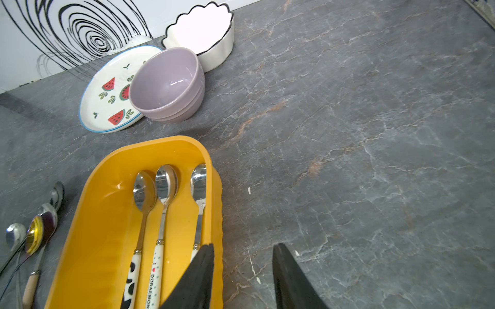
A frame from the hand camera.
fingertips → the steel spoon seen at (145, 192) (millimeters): 193
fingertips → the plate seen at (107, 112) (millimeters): 394
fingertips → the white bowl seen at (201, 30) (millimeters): 405
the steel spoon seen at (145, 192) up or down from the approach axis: down
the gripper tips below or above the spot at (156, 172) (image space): below
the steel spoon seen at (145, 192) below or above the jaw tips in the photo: above
